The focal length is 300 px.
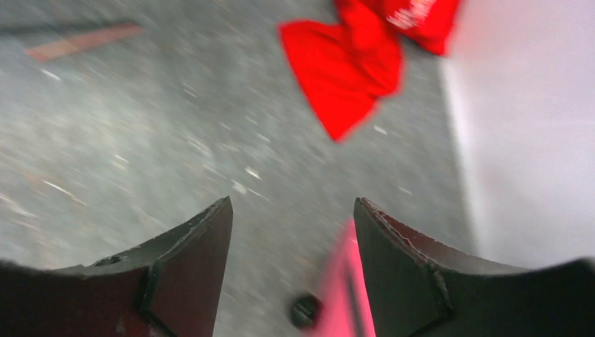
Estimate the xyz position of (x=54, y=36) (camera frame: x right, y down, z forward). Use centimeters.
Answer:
(-24.6, -13.6, 30.6)

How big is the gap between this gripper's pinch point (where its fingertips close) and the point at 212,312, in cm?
5.9

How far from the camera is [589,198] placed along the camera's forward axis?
1.233ft

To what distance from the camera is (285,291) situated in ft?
1.206

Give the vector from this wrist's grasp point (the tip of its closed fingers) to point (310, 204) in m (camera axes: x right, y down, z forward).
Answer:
(0.020, 0.028, 0.243)

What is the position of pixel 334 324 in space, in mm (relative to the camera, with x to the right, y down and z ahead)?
(35, 141, 276)

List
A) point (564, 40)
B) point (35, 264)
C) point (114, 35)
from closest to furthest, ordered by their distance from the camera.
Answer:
point (35, 264)
point (114, 35)
point (564, 40)

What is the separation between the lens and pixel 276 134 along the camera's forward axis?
38.5 cm

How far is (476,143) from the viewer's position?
49.6cm

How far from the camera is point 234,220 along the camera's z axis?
1.161 ft

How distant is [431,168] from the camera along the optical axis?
47.7 centimetres

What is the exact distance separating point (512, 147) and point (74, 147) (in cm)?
56.5

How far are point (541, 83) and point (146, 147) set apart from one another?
50.7cm

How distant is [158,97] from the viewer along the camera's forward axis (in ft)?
1.106

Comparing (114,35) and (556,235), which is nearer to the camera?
(114,35)

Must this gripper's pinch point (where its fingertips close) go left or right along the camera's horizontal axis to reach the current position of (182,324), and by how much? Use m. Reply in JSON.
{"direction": "left", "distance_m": 0.030}

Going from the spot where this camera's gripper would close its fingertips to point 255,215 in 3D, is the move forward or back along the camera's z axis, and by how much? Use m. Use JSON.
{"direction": "forward", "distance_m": 0.214}

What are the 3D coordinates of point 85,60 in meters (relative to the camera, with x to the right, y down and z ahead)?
(-0.219, -0.114, 0.314)

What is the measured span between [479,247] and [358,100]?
321 millimetres

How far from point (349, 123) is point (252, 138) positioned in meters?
0.140

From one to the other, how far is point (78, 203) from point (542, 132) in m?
0.571

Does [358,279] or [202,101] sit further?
[202,101]

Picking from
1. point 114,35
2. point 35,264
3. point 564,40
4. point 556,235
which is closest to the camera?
point 35,264

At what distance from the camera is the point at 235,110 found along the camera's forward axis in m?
0.368

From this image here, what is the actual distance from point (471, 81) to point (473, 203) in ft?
0.663

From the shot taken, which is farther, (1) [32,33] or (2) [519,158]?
(2) [519,158]

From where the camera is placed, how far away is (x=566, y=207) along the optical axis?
0.398 m
